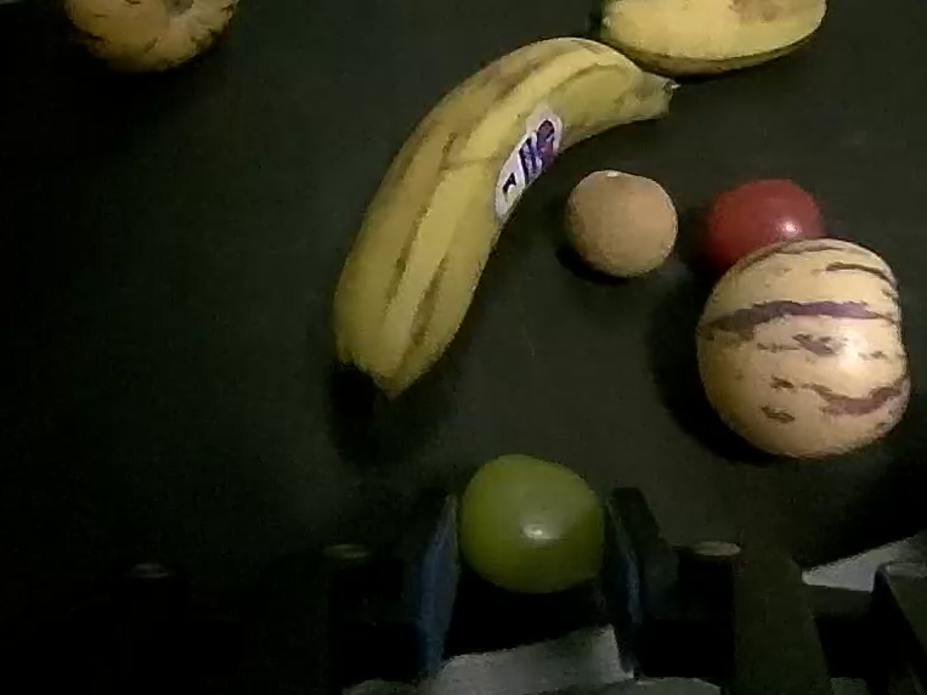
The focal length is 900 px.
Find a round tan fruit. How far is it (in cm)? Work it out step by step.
Location: (800, 350)
Edge pixels: (787, 242), (814, 456)
Apparent span = √((814 − 787)² + (456 − 242)²) = 216 px
Physical span ≈ 4.6 cm
Distance = focal length × physical span / apparent span = 900 × 4.6 / 216 = 19.2 cm
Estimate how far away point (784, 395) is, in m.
0.179
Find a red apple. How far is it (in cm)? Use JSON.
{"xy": [759, 213], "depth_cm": 22.0}
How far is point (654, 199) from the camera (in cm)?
22.0
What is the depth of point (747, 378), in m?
0.184
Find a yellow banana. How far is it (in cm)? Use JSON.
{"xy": [456, 180], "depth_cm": 20.1}
